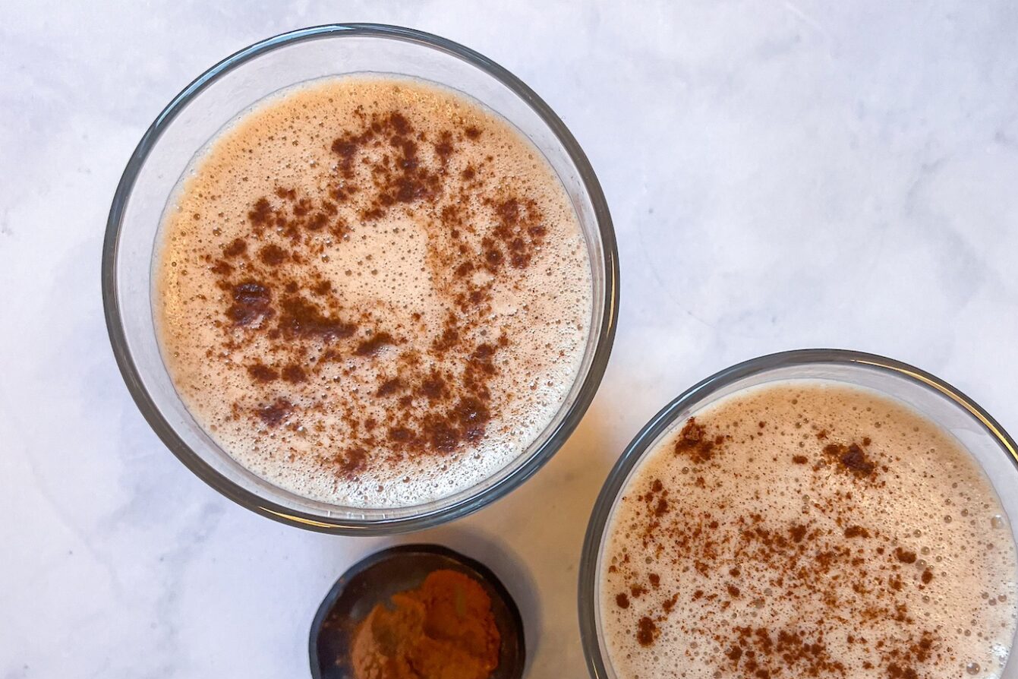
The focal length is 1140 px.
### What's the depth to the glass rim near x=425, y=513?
20.2 cm

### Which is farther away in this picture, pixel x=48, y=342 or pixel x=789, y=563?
Pixel x=48, y=342

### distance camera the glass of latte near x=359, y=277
20.6 cm

